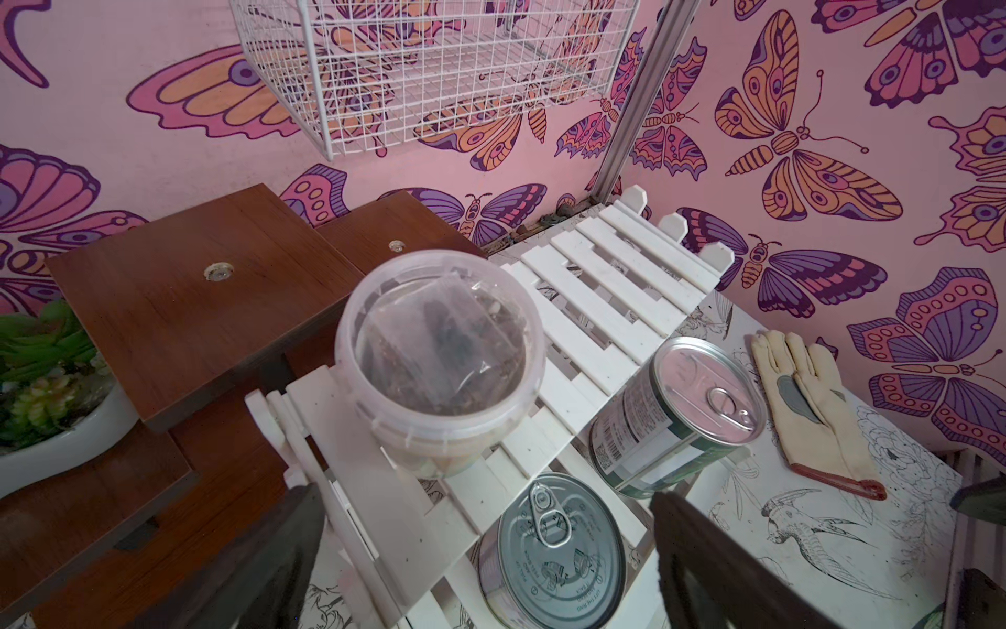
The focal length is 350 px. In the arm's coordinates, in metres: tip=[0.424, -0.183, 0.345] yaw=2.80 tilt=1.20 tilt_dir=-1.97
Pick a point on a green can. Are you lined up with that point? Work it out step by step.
Green can: at (686, 411)
Going straight down, the gripper lands at: (468, 548)
Gap right in the image ≈ 0.137 m
Gap up in the image ≈ 0.075 m
Image right, in the arm's axes = (cos(yaw), sin(yaw)) = (cos(2.80), sin(2.80)) = (-0.942, 0.335)
Image up, in the arm's axes = (-sin(yaw), cos(yaw)) = (-0.335, -0.942)
Move = gap right × image right + gap up × image up = 0.137 × (-0.942, 0.335) + 0.075 × (-0.335, -0.942) = (-0.154, -0.025) m
Goal = tip + move = (0.424, -0.183) + (-0.154, -0.025) = (0.270, -0.208) m
Distance to move = √((-0.154)² + (-0.025)²) = 0.156 m
Lined up (within 0.02 m)? 0.156 ≥ 0.02, so no
